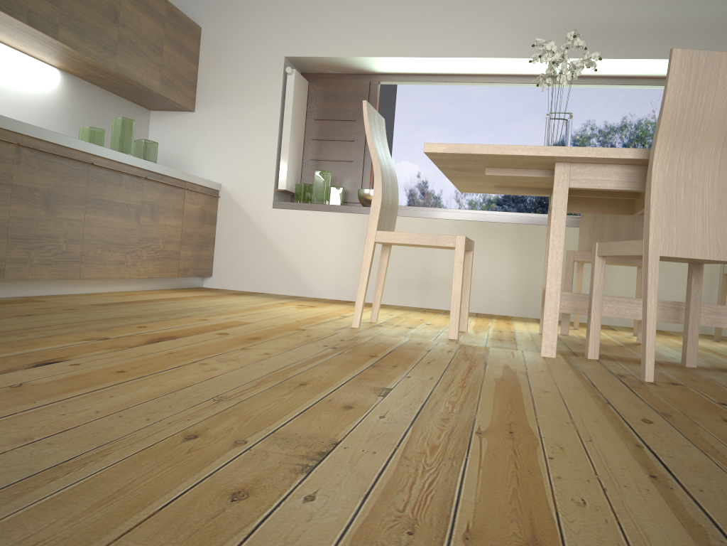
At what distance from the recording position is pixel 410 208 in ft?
16.1

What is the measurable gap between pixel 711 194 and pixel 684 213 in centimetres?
10

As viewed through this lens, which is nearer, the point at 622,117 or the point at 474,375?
the point at 474,375

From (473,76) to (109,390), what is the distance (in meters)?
4.15

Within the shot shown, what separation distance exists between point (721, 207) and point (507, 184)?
116cm

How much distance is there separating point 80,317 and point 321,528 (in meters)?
1.99

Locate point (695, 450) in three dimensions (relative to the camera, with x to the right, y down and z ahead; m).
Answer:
(0.61, 0.36, 1.16)

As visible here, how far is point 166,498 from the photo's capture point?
0.75 m

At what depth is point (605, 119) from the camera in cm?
464

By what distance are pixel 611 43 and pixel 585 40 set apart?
172 mm

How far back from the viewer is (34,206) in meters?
2.95

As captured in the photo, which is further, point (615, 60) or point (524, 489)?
point (615, 60)

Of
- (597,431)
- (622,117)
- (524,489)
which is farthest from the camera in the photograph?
(622,117)

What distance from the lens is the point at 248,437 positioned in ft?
3.35

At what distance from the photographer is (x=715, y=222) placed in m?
1.97

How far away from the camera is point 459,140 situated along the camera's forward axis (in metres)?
4.87

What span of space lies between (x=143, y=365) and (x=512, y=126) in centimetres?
384

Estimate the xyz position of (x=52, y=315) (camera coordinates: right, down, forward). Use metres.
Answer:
(-1.18, 0.23, 2.40)

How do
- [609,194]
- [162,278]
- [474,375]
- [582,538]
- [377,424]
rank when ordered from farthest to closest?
[162,278]
[609,194]
[474,375]
[377,424]
[582,538]

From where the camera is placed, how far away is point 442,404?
138 centimetres

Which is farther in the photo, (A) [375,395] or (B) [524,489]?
(A) [375,395]

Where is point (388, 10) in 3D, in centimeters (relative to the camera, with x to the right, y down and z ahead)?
(18, -177, 458)

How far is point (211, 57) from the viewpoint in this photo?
487 centimetres
